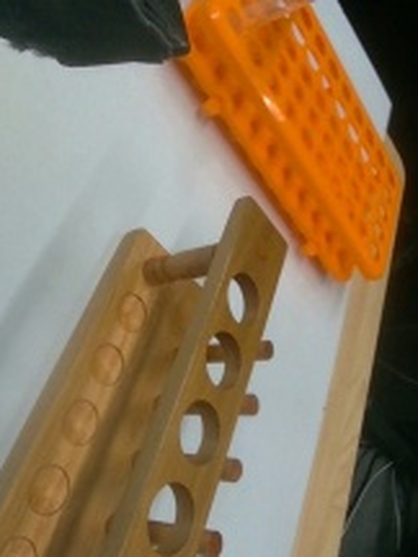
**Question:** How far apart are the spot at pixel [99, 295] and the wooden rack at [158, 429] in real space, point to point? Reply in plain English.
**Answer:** Measured in 3D, the distance from the spot at pixel [99, 295] to the wooden rack at [158, 429] is 0.103 m.

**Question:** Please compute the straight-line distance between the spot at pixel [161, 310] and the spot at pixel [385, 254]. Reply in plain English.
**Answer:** The segment joining the spot at pixel [161, 310] and the spot at pixel [385, 254] has a length of 0.234 m.

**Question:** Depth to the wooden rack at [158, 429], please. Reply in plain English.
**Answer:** The photo places the wooden rack at [158, 429] at a depth of 0.190 m.

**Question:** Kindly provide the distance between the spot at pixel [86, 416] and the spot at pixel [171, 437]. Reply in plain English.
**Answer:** The 3D distance between the spot at pixel [86, 416] and the spot at pixel [171, 437] comes to 0.073 m.

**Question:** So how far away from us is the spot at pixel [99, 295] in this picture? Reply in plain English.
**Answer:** The camera is separated from the spot at pixel [99, 295] by 0.275 m.

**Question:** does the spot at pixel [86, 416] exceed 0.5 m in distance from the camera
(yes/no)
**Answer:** no

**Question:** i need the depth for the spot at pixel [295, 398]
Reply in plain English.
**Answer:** The camera sees the spot at pixel [295, 398] at a depth of 0.404 m.

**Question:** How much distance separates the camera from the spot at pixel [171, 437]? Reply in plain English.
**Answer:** Judging by eye, the spot at pixel [171, 437] is 0.189 m from the camera.

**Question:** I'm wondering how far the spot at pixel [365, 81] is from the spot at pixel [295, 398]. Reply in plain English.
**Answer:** The 3D distance between the spot at pixel [295, 398] and the spot at pixel [365, 81] comes to 0.376 m.

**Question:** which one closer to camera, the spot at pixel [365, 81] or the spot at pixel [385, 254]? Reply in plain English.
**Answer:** In the comparison between the spot at pixel [365, 81] and the spot at pixel [385, 254], the closer to the camera is the spot at pixel [385, 254].

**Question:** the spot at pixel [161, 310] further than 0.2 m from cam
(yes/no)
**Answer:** yes

